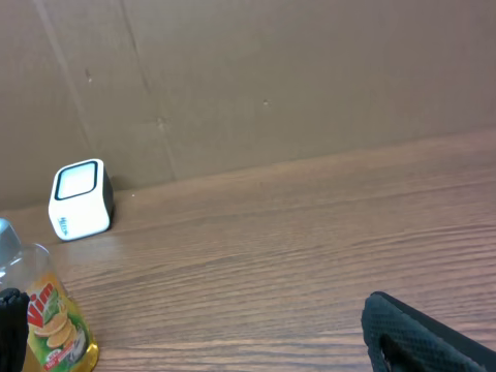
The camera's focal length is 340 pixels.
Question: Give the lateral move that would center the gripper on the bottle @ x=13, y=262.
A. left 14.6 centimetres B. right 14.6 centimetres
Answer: A

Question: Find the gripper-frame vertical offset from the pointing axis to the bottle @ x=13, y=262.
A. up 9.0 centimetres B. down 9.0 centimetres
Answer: B

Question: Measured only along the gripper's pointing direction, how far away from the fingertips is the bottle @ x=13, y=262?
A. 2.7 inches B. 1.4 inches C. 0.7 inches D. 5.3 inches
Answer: D

